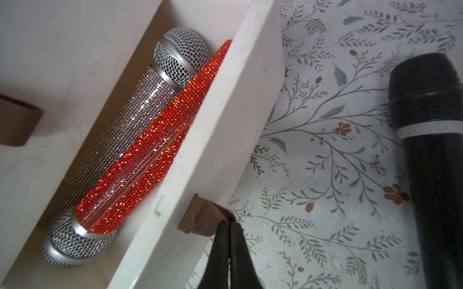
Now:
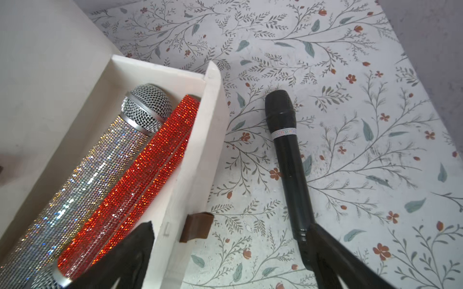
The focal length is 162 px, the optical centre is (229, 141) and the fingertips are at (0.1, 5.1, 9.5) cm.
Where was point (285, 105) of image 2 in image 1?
[444, 80]
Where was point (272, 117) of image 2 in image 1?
[405, 101]
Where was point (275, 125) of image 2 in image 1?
[412, 114]
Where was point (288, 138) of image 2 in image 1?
[443, 139]
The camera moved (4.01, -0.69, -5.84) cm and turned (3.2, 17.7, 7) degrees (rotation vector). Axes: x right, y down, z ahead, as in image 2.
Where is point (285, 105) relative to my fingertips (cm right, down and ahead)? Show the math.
Match in image 1: (444, 80)
Lens distortion: small
Corrected for the turn = (444, 80) rotated by (-3.2, -17.7, -7) degrees = (336, 88)
Parallax in x = 336 - 285 = 51 px
Pixels from centre = 336 - 229 = 107 px
Depth = (focal length · move right - pixels from centre · move ahead) / parallax = (162 · 4.01 - 107 · (-5.84)) / 51 = (649.62 - (-624.88)) / 51 = 1274.5 / 51 = 25.0 cm
Right of the camera ≈ 8.7 cm
Down from the camera ≈ -5.2 cm
Offset = (right, down, depth) - fingertips = (8.7, -5.2, 25.0) - (0.1, 5.1, 9.5) = (8.6, -10.3, 15.5) cm
Between the fingers? no
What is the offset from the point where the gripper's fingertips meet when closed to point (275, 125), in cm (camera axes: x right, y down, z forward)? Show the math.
Match in image 1: (412, 114)
Lens distortion: small
Corrected for the turn = (412, 114) rotated by (-3.2, -17.7, -7) degrees = (322, 114)
Parallax in x = 322 - 275 = 47 px
Pixels from centre = 322 - 229 = 93 px
Depth = (focal length · move right - pixels from centre · move ahead) / parallax = (162 · 4.01 - 93 · (-5.84)) / 47 = (649.62 - (-543.12)) / 47 = 1192.74 / 47 = 25.4 cm
Right of the camera ≈ 7.3 cm
Down from the camera ≈ -2.4 cm
Offset = (right, down, depth) - fingertips = (7.3, -2.4, 25.4) - (0.1, 5.1, 9.5) = (7.2, -7.5, 15.9) cm
Between the fingers? no
